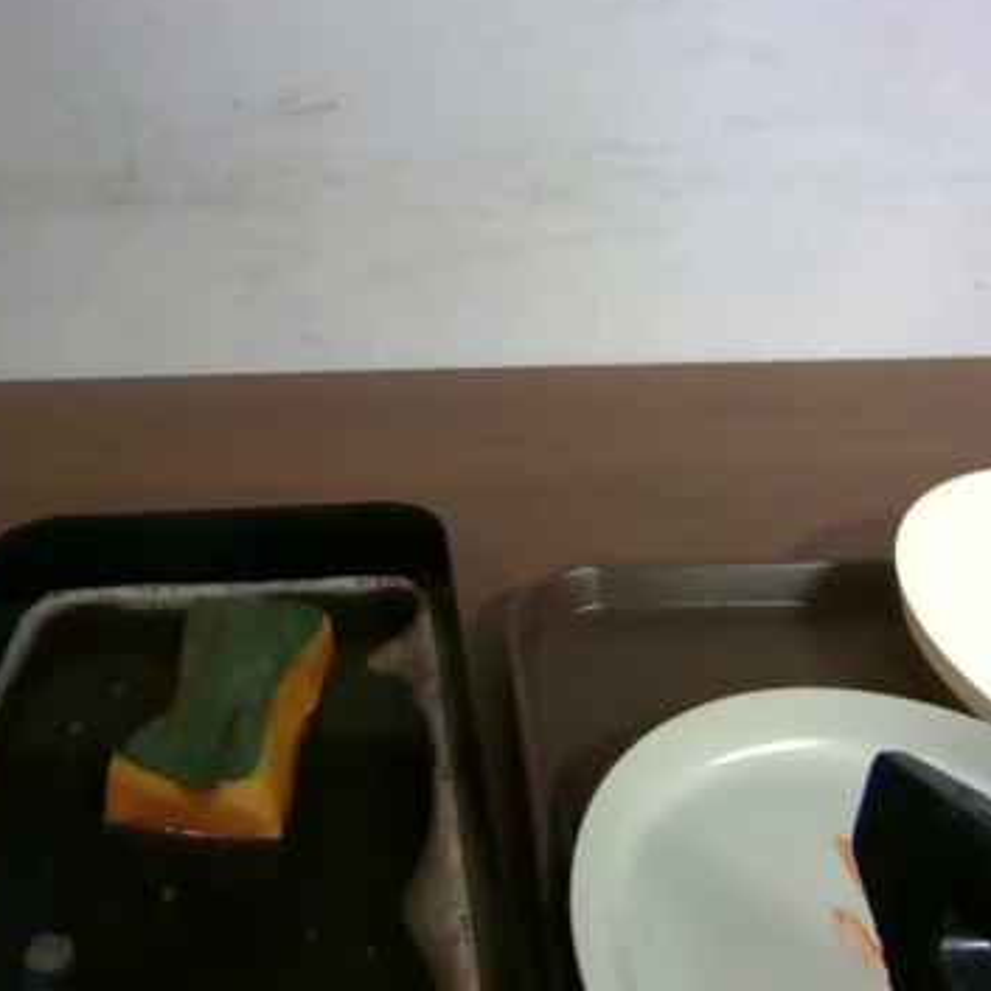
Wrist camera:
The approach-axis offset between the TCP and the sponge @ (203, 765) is 15 cm.
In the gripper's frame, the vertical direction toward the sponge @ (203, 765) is down.
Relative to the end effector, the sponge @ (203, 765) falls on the left.
